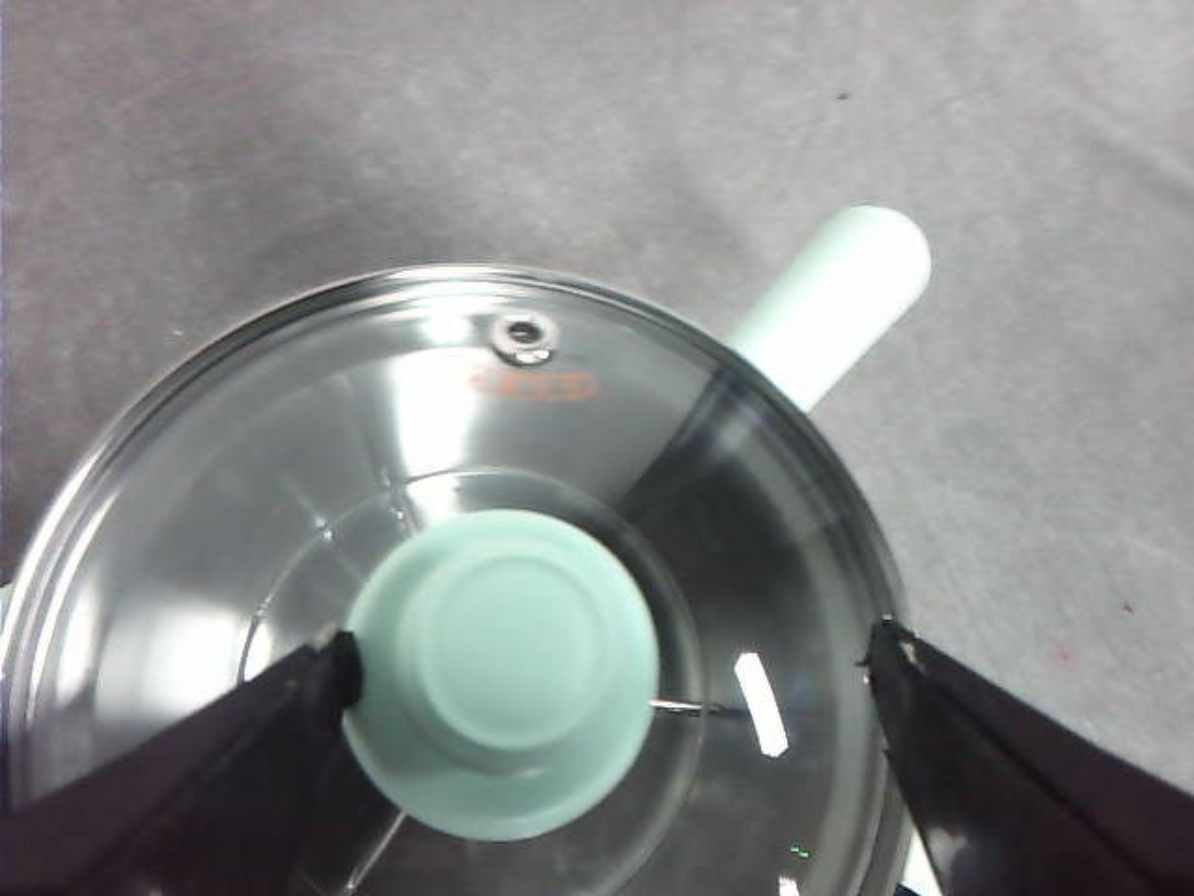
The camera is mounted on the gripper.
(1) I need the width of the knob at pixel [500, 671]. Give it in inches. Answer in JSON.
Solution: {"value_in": 1.7}
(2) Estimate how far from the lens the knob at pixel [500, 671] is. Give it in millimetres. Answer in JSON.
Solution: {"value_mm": 113}
